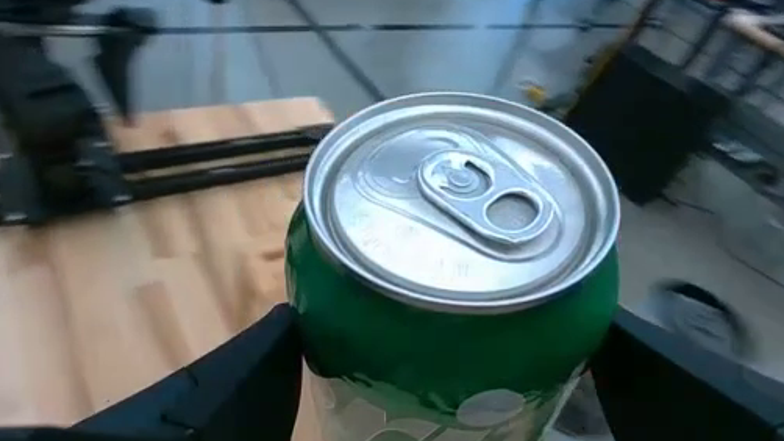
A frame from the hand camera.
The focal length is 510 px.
Operator: How wide should I open the fingers to get around the can lid? Report lengths in cm. Digits only.
Robot: 5.3
